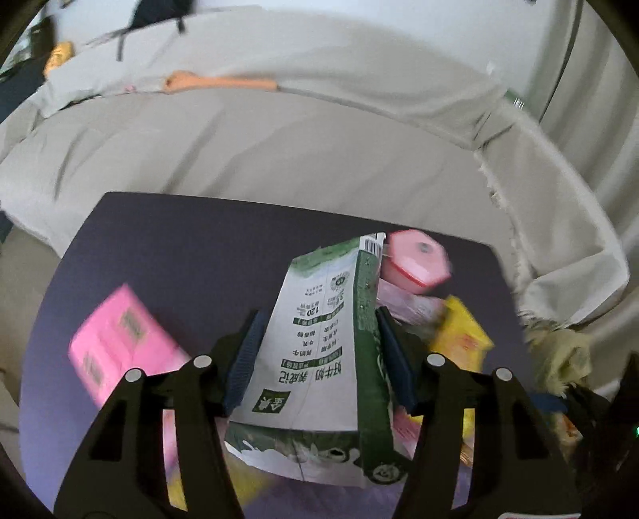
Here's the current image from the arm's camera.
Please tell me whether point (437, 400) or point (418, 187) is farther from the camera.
Of the pair point (437, 400) and point (418, 187), the one farther out is point (418, 187).
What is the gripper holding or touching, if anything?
A green and white packet
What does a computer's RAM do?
It temporarily stores the data and programs that the computer is currently using.
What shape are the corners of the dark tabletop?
Rounded
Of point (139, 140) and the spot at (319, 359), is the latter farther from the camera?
No
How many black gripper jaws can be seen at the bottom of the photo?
There are two black gripper jaws.
